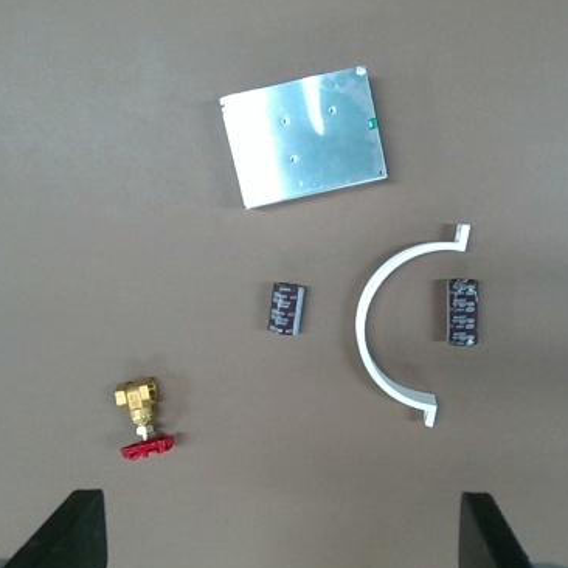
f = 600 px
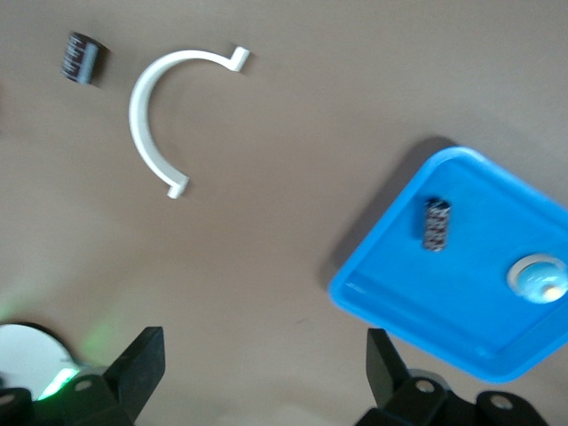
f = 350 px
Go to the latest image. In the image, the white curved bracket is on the left.
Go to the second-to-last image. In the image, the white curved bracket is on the right.
